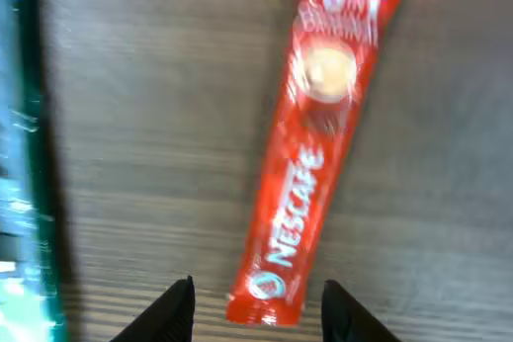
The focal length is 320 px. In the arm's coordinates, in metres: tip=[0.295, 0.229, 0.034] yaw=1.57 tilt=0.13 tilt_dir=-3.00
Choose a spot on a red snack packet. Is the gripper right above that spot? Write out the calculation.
Red snack packet: pixel (338, 28)
Spot straight below the gripper: (259, 251)
Offset right in the image ≈ 0.025 m
Offset up in the image ≈ 0.076 m
Image right, in the arm's axes = (cos(yaw), sin(yaw)) = (cos(1.57), sin(1.57)) = (0.001, 1.000)
Image up, in the arm's axes = (-sin(yaw), cos(yaw)) = (-1.000, 0.001)
Move = offset right × image right + offset up × image up = 0.025 × (0.001, 1.000) + 0.076 × (-1.000, 0.001) = (-0.076, 0.025) m
Target = tip + move = (0.295, 0.229) + (-0.076, 0.025) = (0.219, 0.254) m
Length of the move = √((-0.076)² + 0.025²) = 0.080 m
Lined up (within 0.02 m)? 0.080 ≥ 0.02, so no
